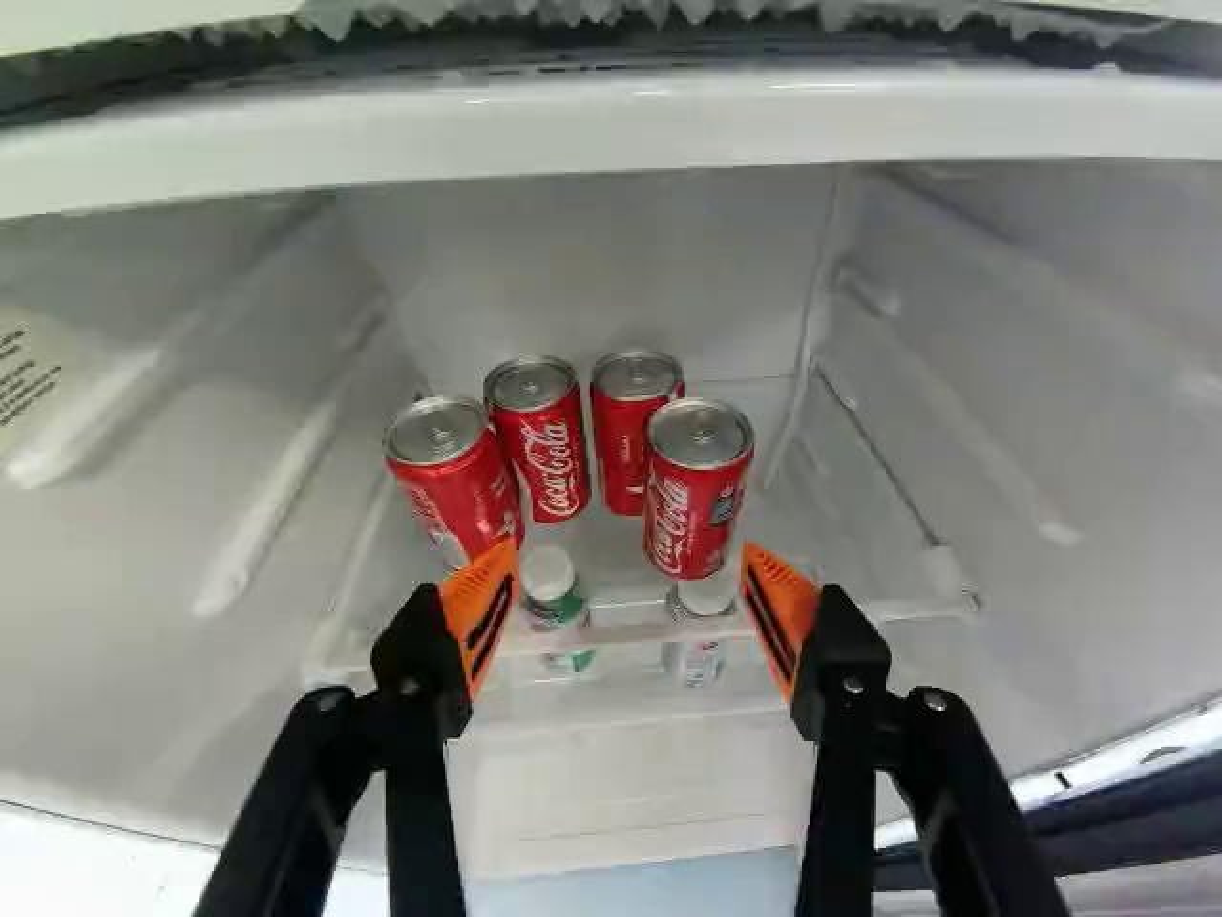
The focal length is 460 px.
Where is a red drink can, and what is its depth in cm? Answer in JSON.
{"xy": [701, 440], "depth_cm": 23.0}
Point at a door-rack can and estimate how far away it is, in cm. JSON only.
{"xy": [440, 444], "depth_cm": 23.4}
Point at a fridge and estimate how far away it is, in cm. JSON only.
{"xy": [909, 230], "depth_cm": 30.0}
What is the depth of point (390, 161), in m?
0.097
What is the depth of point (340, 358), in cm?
30.6
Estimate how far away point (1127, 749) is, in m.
0.197
